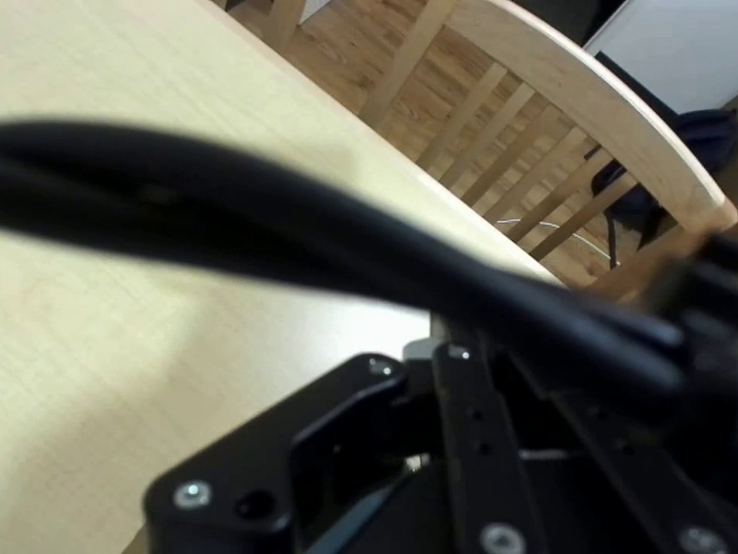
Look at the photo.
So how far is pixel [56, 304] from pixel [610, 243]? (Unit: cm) roughly 188.9cm
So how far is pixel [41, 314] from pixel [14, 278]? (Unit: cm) roughly 3.7cm
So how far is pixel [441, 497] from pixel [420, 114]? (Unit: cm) roughly 198.1cm
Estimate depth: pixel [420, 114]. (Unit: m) Roughly 1.967m.
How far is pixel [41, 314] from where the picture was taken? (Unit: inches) About 17.0in.
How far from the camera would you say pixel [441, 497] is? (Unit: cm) The depth is 8.7cm.
